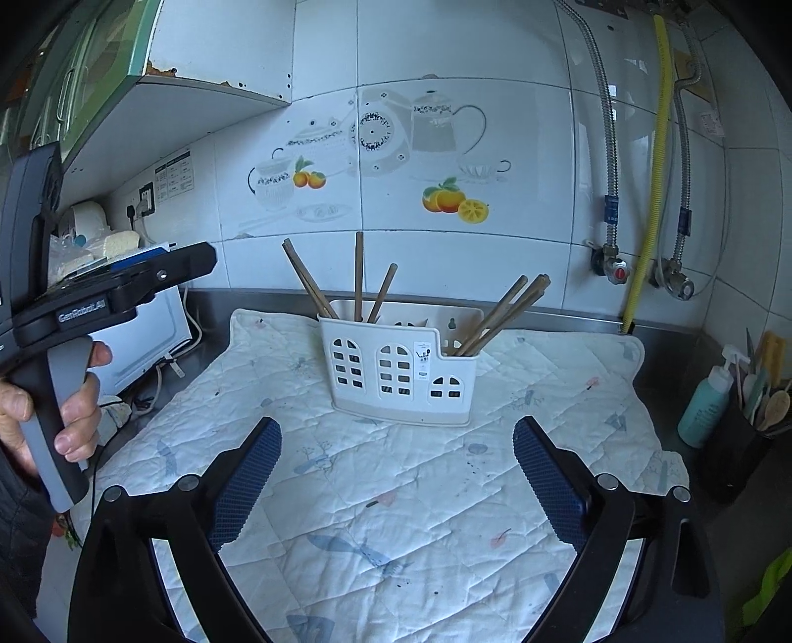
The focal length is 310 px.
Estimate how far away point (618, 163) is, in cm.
30.8
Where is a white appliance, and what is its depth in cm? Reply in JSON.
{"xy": [138, 342], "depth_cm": 46.1}
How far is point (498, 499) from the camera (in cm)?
27.5
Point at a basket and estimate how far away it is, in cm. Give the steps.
Position in the image: (391, 369)
Opposite edges: (325, 356), (476, 368)
Apparent span = √((476 - 325)² + (368 - 356)²) = 151 px
True span ≈ 18.7 cm
Depth = focal length · true span / apparent span = 310 · 18.7 / 151 = 38.4 cm
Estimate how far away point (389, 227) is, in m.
0.461
